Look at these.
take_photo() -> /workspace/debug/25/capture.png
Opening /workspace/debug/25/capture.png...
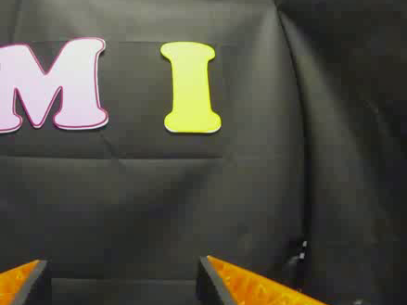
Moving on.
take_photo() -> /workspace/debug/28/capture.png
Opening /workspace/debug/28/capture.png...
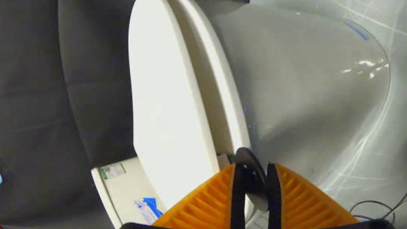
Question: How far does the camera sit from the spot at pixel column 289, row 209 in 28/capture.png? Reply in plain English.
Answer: Its depth is about 98 mm.

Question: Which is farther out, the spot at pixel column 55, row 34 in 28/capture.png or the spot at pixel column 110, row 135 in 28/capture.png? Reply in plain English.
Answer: The spot at pixel column 110, row 135 in 28/capture.png is further.

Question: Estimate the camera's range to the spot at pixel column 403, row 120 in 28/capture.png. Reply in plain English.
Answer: That's 382 mm.

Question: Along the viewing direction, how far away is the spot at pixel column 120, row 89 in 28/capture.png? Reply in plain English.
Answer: About 795 mm.

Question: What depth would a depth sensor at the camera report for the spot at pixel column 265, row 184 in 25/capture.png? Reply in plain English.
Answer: About 869 mm.

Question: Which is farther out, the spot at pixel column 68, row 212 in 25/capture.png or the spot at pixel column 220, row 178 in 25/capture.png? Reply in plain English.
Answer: the spot at pixel column 220, row 178 in 25/capture.png

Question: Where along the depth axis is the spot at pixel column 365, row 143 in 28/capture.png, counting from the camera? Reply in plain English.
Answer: About 467 mm.

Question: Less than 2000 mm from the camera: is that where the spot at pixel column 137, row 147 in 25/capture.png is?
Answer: Yes

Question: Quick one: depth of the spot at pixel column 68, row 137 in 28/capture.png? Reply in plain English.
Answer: Its depth is about 815 mm.

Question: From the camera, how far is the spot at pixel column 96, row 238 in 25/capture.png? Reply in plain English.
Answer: It's about 728 mm away.

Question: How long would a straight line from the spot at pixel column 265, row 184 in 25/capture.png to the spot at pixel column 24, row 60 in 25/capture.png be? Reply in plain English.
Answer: Straight line: 838 mm.

